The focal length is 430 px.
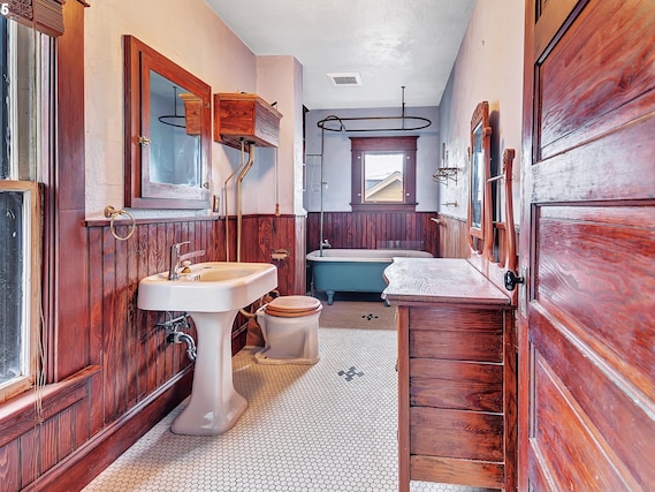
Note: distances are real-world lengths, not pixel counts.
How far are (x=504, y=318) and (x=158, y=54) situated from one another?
2060 millimetres

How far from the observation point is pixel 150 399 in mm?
2174

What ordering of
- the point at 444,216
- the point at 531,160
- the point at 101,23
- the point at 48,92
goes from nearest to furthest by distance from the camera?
the point at 531,160, the point at 48,92, the point at 101,23, the point at 444,216

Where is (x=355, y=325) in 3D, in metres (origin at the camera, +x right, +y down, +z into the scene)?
(0.27, 0.78, 4.18)

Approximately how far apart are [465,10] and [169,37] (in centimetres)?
191

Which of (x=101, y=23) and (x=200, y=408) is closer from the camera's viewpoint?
(x=101, y=23)

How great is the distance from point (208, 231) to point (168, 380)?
3.28ft

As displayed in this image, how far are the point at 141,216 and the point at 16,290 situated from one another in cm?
72

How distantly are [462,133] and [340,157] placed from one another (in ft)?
8.87

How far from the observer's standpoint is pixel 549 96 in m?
0.97

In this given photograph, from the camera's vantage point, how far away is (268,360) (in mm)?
3083

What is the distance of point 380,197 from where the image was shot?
5.90 m

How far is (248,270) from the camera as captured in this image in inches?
99.0

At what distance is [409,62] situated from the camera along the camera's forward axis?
3.93 metres

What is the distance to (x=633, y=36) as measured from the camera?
60cm

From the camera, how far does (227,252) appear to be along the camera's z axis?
10.4 ft

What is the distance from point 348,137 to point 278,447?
462 centimetres

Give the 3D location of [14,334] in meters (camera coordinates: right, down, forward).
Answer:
(-1.11, 0.31, 1.50)

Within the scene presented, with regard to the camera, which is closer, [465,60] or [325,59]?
[465,60]

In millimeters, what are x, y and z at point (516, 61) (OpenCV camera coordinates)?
(789, -770, 1793)

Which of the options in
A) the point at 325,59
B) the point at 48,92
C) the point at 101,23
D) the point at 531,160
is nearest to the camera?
the point at 531,160

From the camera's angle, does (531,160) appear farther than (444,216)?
No

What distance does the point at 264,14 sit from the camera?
2942 mm
